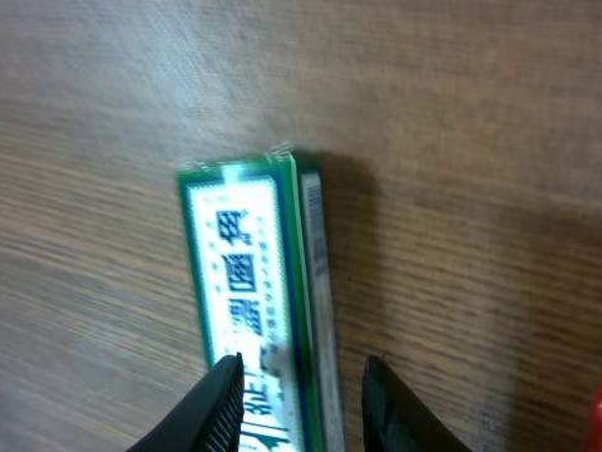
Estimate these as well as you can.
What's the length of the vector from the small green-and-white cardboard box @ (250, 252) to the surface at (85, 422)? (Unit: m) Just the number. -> 0.124
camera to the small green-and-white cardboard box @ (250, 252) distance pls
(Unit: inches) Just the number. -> 3.8
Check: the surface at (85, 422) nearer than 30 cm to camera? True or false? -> True
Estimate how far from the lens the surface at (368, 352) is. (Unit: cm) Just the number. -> 12.3
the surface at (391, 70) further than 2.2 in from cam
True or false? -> True
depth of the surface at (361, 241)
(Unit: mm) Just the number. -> 118
